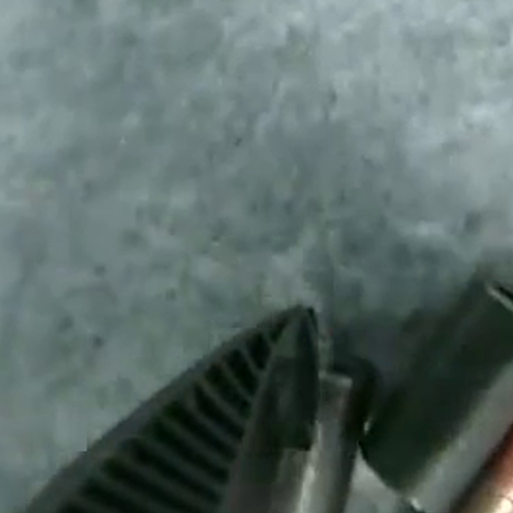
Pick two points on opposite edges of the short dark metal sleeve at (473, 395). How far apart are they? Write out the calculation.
True size ~ 1.9 cm
Edges: (414, 350), (510, 423)
Size in the image = sqrt((510 - 414)**2 + (423 - 350)**2) = 121 px
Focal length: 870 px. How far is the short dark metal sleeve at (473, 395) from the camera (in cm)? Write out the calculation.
Distance from the camera = focal length * true size / size in the image = 870 * 1.9 / 121 = 13.7 cm
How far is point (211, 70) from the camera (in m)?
0.155
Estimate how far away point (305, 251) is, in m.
0.150
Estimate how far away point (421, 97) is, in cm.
14.7
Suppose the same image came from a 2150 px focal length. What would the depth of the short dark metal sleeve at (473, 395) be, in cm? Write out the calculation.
Distance from the camera = focal length * true size / size in the image = 2150 * 1.9 / 121 = 33.8 cm
